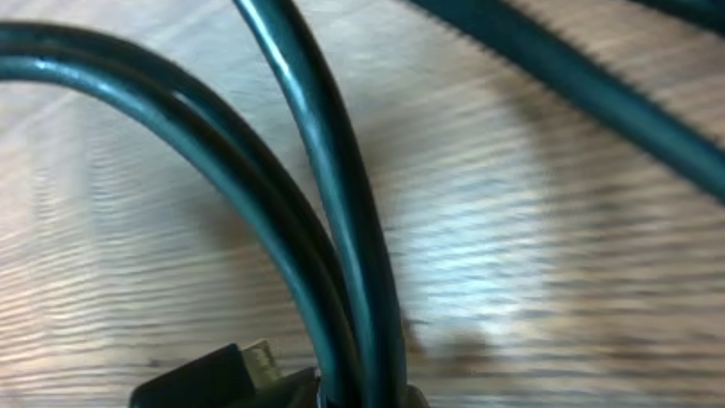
Question: Work out how far the surface at (6,398) is from the camera's viewpoint. A rough figure will do.
Answer: 233 mm

Question: Tell me the distance from the camera to the surface at (713,358). A rough figure will do.
Answer: 98 mm

Question: What's the distance to the surface at (670,20) from the camera position? A rough figure will do.
Answer: 101 mm

Question: Depth reading at the surface at (670,299)? A rough figure will do.
Answer: 101 mm

Question: Which one is closer to the lens, the surface at (235,323) or the surface at (310,263), in this image?
Answer: the surface at (310,263)

Question: Along the viewing direction, how far away is the surface at (99,106)? A rough figure will do.
Answer: 197 mm

Question: What is the direct line distance between the surface at (670,20) and the surface at (99,106)? A rough figure will do.
Answer: 173 mm

